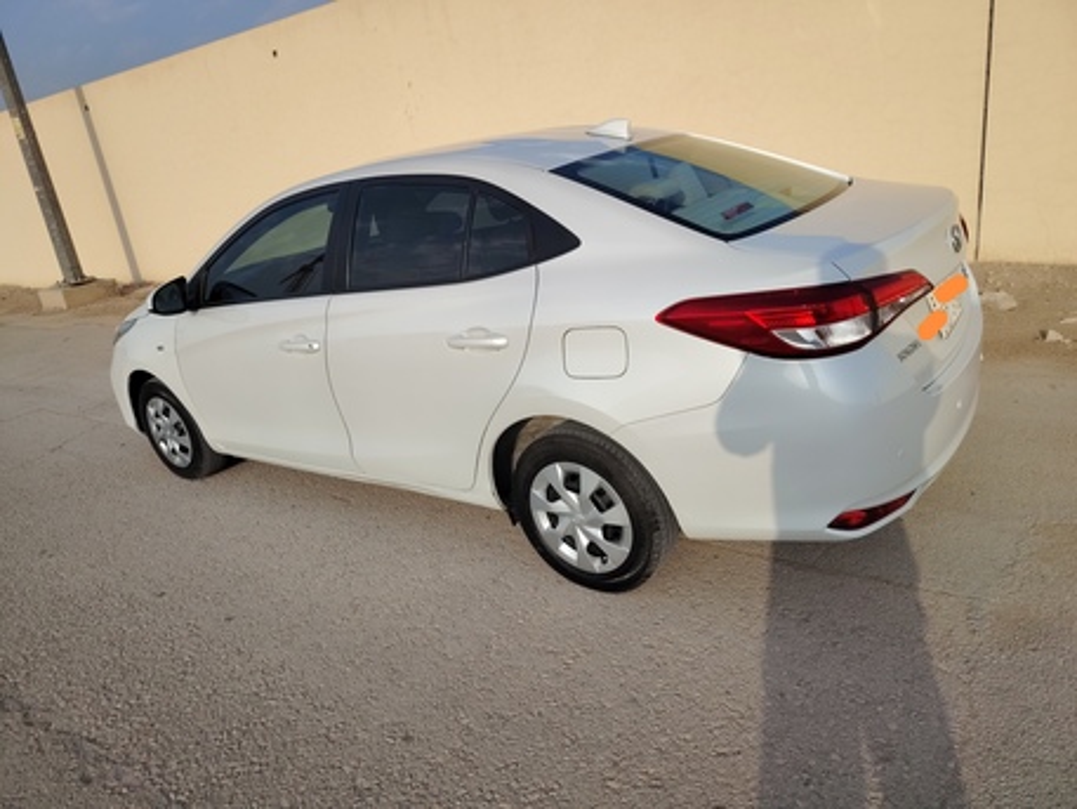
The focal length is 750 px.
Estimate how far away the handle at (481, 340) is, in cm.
238.1
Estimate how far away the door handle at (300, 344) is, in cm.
292.8
